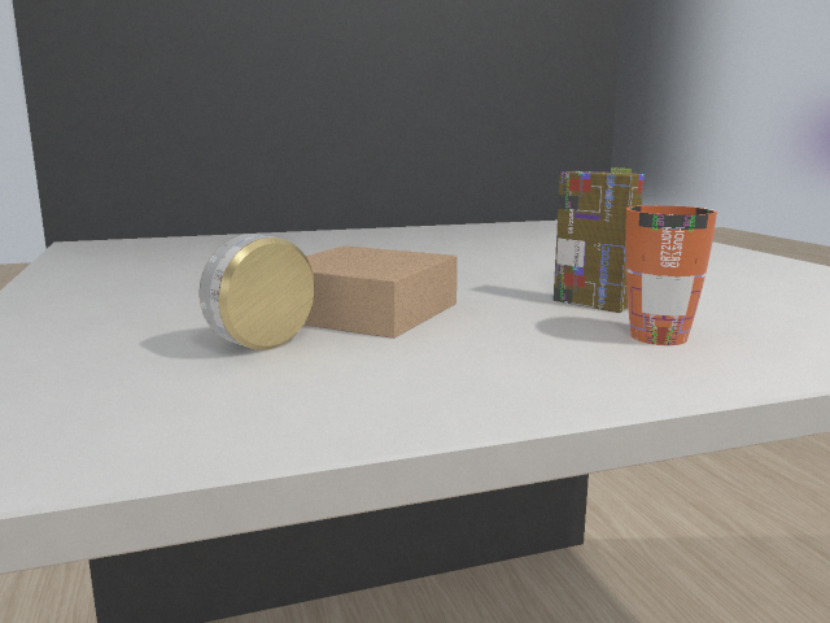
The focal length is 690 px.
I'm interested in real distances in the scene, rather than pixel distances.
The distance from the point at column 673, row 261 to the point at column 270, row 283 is 11.7 inches.
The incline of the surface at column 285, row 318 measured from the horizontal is 90 degrees.
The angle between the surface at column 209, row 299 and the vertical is 2 degrees.
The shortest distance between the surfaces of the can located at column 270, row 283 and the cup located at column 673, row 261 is 9.7 inches.
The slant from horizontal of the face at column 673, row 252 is 86 degrees.
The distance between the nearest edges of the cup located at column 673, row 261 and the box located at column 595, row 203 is 1.7 inches.
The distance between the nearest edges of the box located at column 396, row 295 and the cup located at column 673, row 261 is 6.2 inches.
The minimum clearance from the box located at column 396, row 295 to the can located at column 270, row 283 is 0.6 inches.
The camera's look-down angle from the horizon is 15 degrees.
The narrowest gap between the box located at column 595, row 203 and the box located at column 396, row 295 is 3.8 inches.
